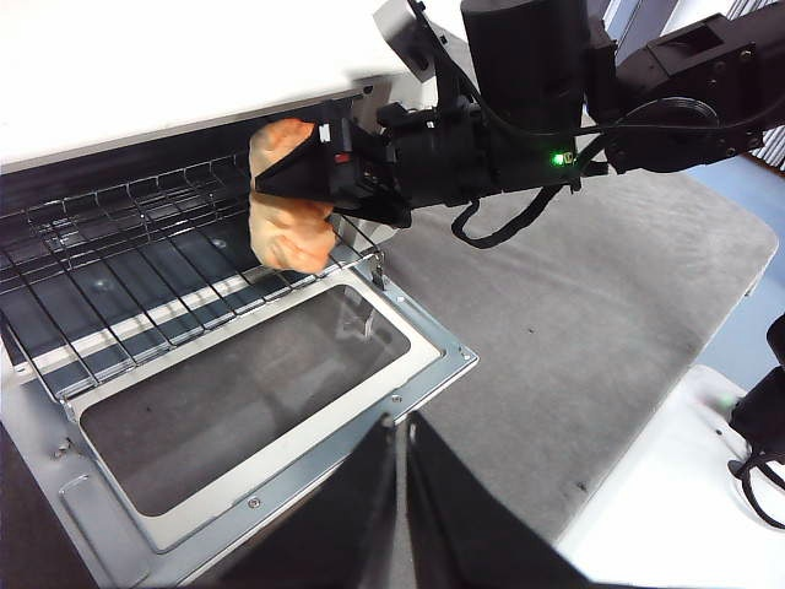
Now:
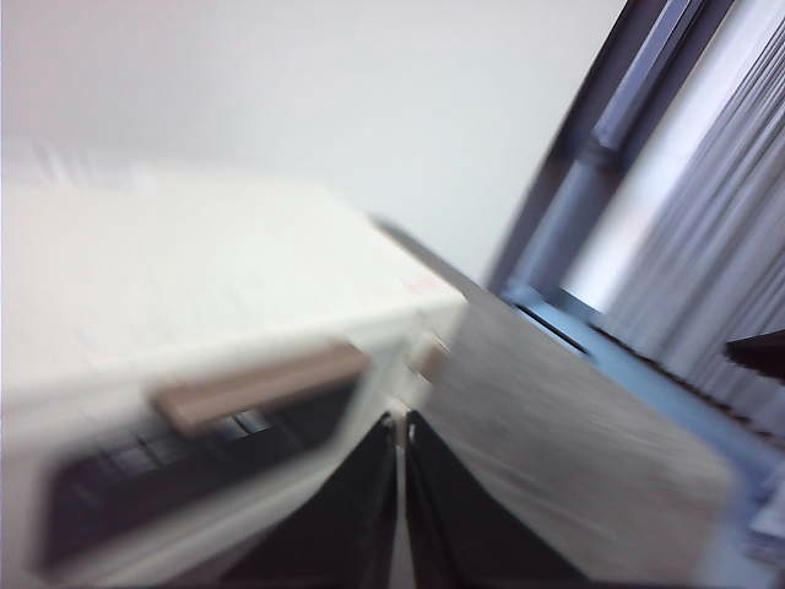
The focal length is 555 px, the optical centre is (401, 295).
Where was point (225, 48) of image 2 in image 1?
out of view
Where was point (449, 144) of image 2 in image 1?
out of view
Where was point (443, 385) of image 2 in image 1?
hidden
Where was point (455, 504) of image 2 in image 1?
on the gripper
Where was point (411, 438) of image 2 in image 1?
on the gripper
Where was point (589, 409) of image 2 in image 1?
[617, 186]
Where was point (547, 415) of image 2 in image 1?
[568, 195]
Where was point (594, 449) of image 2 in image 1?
[616, 224]
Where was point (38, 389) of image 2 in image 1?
out of view
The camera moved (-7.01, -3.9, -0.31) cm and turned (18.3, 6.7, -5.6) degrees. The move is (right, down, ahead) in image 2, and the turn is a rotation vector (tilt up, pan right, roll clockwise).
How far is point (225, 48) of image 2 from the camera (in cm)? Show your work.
Same point in image 1: out of view, so can't triangulate
Depth ≈ 71.5 cm
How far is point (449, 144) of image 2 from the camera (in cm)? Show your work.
Same point in image 1: out of view, so can't triangulate
Depth ≈ 128.1 cm
